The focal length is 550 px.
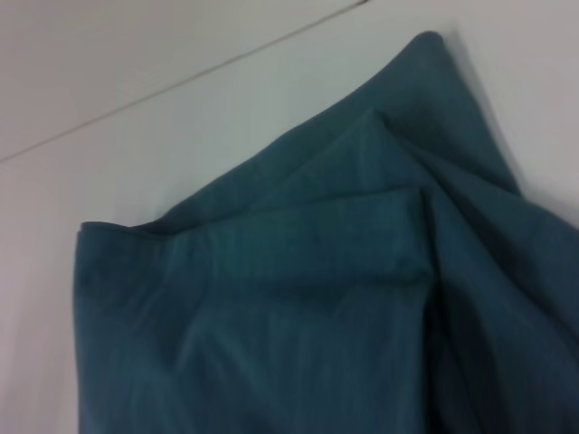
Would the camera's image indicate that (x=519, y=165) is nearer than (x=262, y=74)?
Yes

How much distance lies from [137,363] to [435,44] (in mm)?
236

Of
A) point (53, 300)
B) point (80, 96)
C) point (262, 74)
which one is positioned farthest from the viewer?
point (80, 96)

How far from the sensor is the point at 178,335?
302 mm

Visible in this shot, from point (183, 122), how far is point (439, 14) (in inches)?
7.79

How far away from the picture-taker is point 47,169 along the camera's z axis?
1.671 feet

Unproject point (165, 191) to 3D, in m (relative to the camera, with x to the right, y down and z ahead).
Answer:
(-0.094, -0.020, 0.398)

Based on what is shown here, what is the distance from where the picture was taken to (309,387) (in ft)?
0.779

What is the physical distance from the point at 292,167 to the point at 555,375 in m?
0.184

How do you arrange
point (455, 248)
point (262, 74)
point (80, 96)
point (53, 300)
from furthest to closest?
point (80, 96)
point (53, 300)
point (262, 74)
point (455, 248)

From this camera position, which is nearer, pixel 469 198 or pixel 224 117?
pixel 469 198

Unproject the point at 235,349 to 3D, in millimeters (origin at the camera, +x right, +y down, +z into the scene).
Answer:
(-29, 64, 269)

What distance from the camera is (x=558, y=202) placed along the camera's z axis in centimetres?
23.7

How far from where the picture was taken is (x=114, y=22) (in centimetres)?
50.8

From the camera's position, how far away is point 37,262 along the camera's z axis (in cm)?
47.4

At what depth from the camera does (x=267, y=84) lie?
36.5cm

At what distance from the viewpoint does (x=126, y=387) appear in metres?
0.305

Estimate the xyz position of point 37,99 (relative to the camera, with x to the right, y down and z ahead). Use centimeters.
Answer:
(-26.0, -12.1, 55.9)

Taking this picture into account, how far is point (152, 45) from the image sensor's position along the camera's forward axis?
0.460m

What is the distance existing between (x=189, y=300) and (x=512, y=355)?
18.0cm

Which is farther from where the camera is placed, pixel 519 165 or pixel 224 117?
pixel 224 117

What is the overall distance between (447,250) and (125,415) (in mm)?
193
